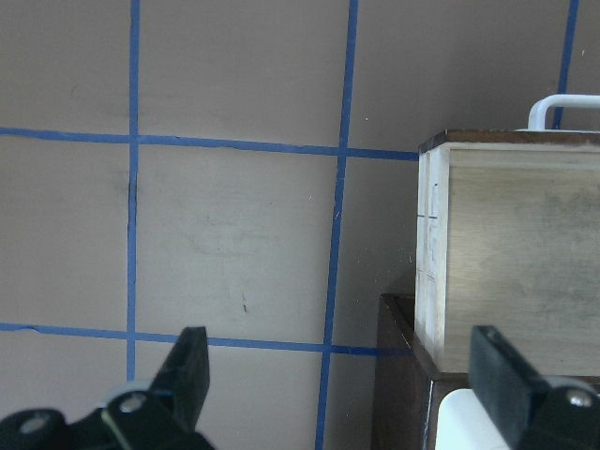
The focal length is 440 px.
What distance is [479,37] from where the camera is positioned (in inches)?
18.99

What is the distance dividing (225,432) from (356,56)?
479 millimetres

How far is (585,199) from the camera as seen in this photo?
391 millimetres

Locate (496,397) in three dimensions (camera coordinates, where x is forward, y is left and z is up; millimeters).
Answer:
(122, -53, -48)

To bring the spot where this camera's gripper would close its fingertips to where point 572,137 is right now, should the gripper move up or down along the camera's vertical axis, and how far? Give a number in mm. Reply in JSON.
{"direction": "up", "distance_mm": 102}

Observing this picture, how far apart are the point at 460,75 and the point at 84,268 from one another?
489 millimetres

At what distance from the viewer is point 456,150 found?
1.123 feet

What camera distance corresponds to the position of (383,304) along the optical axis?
499mm

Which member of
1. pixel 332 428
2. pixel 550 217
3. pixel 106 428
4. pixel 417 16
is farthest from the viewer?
pixel 332 428

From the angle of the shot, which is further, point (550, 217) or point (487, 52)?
point (487, 52)

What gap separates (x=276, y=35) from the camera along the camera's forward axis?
484mm

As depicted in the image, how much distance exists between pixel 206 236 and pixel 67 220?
16.5 cm

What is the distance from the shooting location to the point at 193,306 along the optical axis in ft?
1.73

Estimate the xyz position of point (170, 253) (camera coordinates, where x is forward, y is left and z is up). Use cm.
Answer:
(51.9, 16.3, -3.5)

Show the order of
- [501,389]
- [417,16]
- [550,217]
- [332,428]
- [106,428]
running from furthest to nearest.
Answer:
[332,428] → [417,16] → [550,217] → [501,389] → [106,428]

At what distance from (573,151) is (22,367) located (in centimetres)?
63.9

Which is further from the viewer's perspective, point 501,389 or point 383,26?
point 383,26

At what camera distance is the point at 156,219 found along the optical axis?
51.3 centimetres

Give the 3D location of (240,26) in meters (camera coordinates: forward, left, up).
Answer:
(0.483, 0.074, 0.217)

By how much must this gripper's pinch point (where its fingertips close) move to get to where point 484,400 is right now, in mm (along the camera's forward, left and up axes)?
(-28, -41, -14)

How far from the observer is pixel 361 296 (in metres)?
0.52

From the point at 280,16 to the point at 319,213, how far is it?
0.22 meters

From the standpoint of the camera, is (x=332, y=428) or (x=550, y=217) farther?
(x=332, y=428)

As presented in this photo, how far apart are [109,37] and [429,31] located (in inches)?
13.97

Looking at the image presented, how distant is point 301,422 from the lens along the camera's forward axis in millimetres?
547

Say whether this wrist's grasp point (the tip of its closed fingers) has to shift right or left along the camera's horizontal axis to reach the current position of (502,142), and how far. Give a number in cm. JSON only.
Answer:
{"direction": "right", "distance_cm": 13.1}

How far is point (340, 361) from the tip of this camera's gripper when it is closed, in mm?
399
